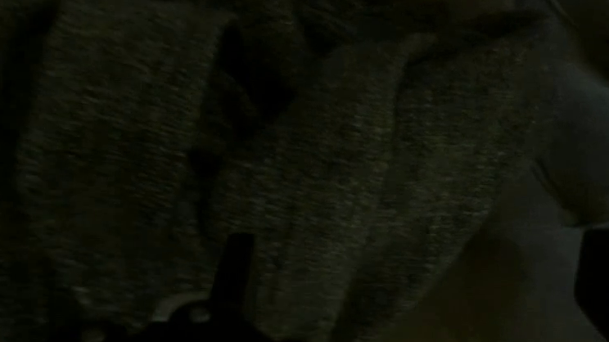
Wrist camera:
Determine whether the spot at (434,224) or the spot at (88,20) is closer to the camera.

Going with the spot at (88,20).

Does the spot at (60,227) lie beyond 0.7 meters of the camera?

No

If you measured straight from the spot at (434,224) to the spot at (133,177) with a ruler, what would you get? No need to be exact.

That's roughly 0.18 meters.

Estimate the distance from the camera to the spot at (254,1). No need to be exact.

0.37 meters from the camera.

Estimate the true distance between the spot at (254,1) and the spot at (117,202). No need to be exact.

0.16 meters

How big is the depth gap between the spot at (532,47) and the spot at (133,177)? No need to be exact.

It's 0.10 meters deeper.

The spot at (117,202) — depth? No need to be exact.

Approximately 0.28 meters.

